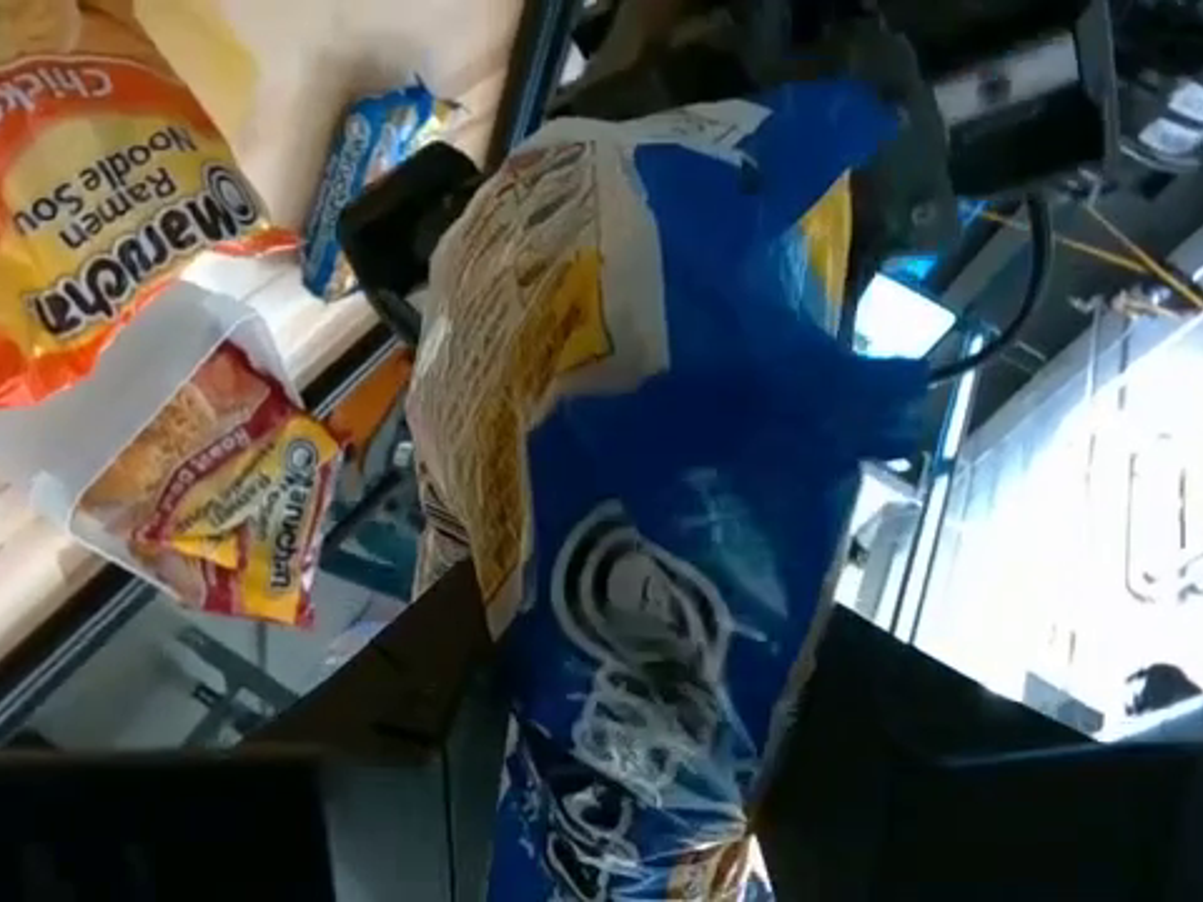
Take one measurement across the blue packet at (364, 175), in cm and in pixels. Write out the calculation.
Real span ≈ 13.8 cm
Edge pixels: (304, 282), (418, 82)
Span in the image = √((418 - 304)² + (282 - 82)²) = 230 px
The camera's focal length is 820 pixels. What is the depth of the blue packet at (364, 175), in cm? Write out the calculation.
Depth = focal length × real span / span in the image = 820 × 13.8 / 230 = 49.2 cm
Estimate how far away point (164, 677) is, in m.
3.11
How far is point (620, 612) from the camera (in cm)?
7.2
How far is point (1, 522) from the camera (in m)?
0.40
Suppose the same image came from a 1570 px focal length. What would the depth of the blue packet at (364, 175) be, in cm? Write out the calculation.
Depth = focal length × real span / span in the image = 1570 × 13.8 / 230 = 94.2 cm
